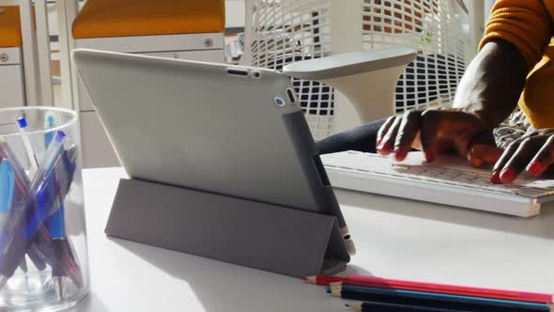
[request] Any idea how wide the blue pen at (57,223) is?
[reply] It's about 1.0 cm across.
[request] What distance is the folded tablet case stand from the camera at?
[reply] Roughly 104.8 cm from the viewpoint.
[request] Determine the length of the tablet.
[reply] Best guess, 24.2 cm.
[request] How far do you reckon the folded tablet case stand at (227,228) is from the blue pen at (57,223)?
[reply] I'd say 15.6 cm.
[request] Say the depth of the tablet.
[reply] Maybe 101.4 cm.
